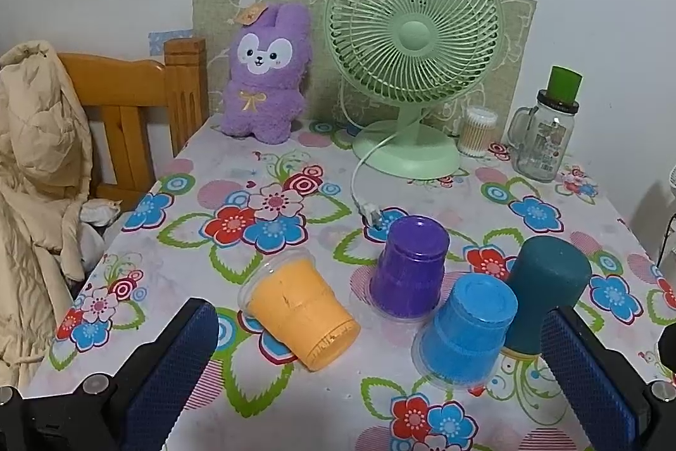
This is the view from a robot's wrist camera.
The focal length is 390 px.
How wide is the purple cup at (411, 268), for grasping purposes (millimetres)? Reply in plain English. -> A grasp on the purple cup at (411, 268) requires a jaw opening of about 58 millimetres.
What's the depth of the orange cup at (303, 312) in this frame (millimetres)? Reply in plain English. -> The camera sees the orange cup at (303, 312) at a depth of 275 millimetres.
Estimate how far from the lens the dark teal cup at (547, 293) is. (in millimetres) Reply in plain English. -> The image puts the dark teal cup at (547, 293) at a depth of 274 millimetres.
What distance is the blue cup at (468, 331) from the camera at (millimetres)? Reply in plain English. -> Seen from the camera, the blue cup at (468, 331) lies at a depth of 262 millimetres.
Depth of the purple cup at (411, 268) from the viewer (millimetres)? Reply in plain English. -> Relative to the camera, the purple cup at (411, 268) sits at a depth of 315 millimetres.
